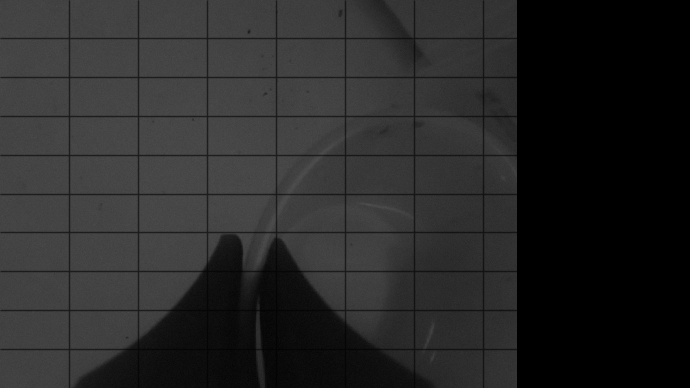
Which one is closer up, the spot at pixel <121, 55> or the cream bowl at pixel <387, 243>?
The cream bowl at pixel <387, 243>
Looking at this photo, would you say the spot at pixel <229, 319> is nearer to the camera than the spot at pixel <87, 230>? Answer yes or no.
Yes
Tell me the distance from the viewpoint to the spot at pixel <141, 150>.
~7.3 inches
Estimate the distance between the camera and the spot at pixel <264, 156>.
~7.9 inches
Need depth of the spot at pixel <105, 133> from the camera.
~7.2 inches
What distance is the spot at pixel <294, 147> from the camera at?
~8.1 inches
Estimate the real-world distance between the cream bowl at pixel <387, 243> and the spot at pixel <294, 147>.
~2.8 inches
